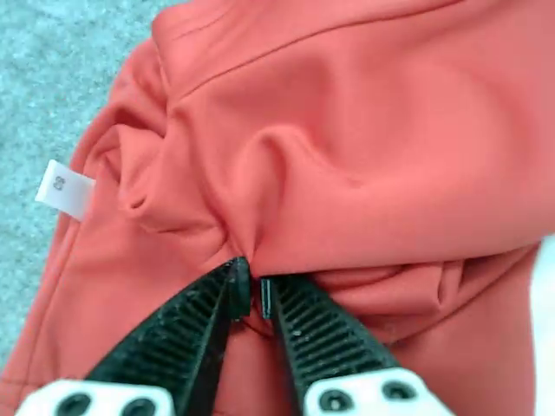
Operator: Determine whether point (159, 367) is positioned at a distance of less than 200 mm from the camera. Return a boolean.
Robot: true
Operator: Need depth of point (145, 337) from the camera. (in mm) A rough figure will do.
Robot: 92
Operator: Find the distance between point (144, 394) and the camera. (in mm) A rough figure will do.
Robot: 73
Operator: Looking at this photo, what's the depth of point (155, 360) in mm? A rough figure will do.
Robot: 88
